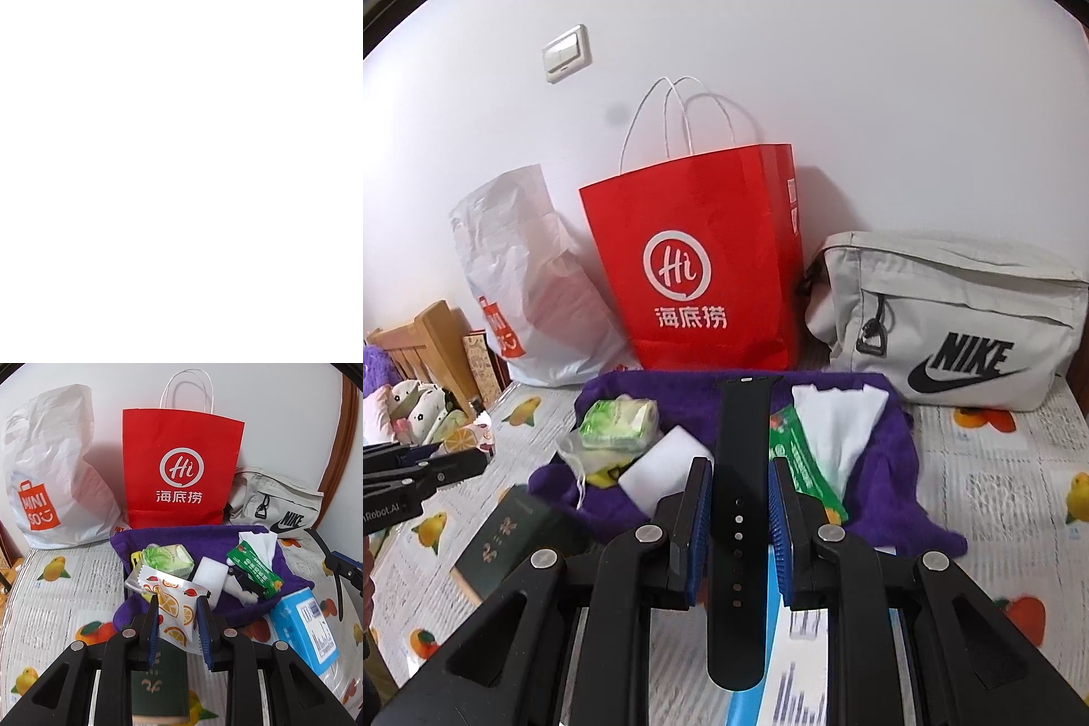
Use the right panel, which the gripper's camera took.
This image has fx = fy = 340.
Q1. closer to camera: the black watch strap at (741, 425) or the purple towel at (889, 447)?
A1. black watch strap

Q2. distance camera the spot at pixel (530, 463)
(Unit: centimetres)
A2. 37.9

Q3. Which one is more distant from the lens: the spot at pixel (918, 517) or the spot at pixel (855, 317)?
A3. spot at pixel (855, 317)

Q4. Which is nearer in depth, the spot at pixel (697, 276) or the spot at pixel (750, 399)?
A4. spot at pixel (750, 399)

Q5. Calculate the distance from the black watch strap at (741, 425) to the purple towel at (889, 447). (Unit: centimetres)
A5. 19.4

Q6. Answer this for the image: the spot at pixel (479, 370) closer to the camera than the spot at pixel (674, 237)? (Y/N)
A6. N.

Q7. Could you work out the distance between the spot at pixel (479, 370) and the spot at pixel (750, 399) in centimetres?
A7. 97.8

